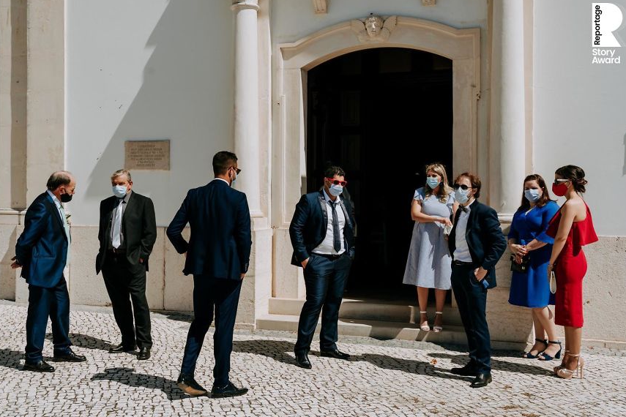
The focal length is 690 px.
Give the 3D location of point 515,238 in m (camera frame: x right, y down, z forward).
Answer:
(1.94, 0.28, 6.61)

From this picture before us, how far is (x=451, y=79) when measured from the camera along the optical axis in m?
9.98

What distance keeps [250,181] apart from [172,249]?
139 centimetres

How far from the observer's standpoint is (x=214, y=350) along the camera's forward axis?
5.05m

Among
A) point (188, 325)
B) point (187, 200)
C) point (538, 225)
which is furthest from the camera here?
point (188, 325)

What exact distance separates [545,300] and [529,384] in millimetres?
1085

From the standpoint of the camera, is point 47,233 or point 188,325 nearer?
point 47,233

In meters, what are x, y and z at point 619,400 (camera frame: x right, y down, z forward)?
(2.29, 1.44, 5.16)

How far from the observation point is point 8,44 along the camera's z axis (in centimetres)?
942

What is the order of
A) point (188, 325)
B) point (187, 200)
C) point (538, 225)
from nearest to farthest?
point (187, 200) < point (538, 225) < point (188, 325)

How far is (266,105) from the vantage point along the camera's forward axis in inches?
326

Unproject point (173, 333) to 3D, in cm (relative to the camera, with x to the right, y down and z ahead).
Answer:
(-149, 133, 734)

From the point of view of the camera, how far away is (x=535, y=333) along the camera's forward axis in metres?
6.73

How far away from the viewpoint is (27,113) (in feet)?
30.3

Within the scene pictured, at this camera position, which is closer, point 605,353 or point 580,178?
point 580,178

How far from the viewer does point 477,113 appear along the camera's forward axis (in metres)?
7.56

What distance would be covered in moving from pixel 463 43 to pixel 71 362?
521cm

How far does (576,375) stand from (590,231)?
123 centimetres

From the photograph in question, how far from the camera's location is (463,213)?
5748mm

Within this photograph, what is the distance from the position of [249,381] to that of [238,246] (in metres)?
1.18

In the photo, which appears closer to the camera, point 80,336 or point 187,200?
point 187,200

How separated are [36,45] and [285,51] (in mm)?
3478

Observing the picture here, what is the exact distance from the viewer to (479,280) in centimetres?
556
